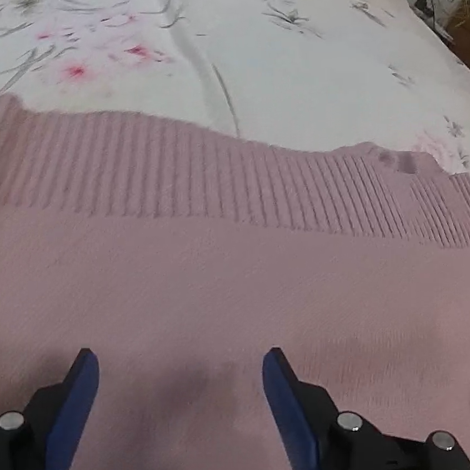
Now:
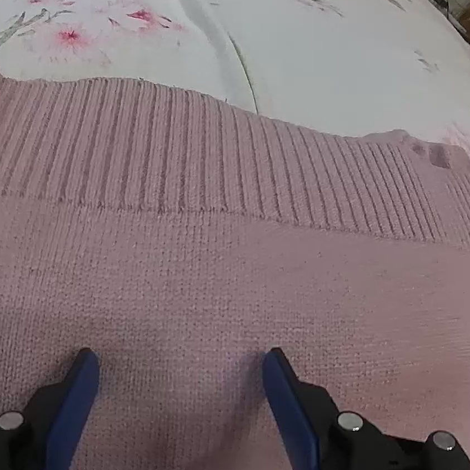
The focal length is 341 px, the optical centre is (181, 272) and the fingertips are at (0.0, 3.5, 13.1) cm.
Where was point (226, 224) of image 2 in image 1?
[208, 226]
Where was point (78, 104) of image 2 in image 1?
[89, 132]
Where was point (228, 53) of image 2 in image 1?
[212, 82]
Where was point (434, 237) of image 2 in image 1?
[393, 233]
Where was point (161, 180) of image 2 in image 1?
[156, 192]
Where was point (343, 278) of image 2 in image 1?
[309, 269]
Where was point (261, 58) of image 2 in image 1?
[244, 82]
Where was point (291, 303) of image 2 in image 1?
[266, 291]
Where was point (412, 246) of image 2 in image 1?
[371, 243]
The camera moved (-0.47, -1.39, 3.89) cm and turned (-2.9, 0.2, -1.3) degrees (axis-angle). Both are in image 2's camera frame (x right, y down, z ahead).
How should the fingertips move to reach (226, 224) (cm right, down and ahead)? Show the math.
In image 1: (208, 226)
Lens distortion: small
Corrected for the turn = (208, 226) rotated by (2.9, -0.2, 1.3) degrees = (208, 209)
Disparity in x = 208 − 226 = -18 px
Pixels from centre = 208 − 181 = 27 px
Depth = (focal length × move right − pixels from centre × move ahead) ÷ disparity = (341 × (-0.47) − 27 × 3.89) ÷ (-18) = (-160.27 − 105.03) ÷ (-18) = -265.3 ÷ (-18) = 14.7 cm
Right of the camera = (x − centre x) × depth ÷ focal length = (226 − 181) × 14.7 ÷ 341 = 1.9 cm
Down from the camera = (y − centre y) × depth ÷ focal length = (224 − 272) × 14.7 ÷ 341 = -2.1 cm
From the fingertips = (right, down, depth) − fingertips = (1.9, -2.1, 14.7) − (0.0, 3.5, 13.1) = (1.9, -5.6, 1.6) cm
Would the fingertips close on that exact spot? no
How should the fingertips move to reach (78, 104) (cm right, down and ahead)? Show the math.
In image 1: (89, 132)
Lens distortion: too large to triangulate
Estimated depth ≈ 15.1 cm
Right of the camera ≈ -5.2 cm
Down from the camera ≈ -8.5 cm
From the fingertips = (right, down, depth) − fingertips = (-5.2, -8.5, 15.1) − (0.0, 3.5, 13.1) = (-5.2, -12.0, 2.0) cm
Would the fingertips close on that exact spot? no
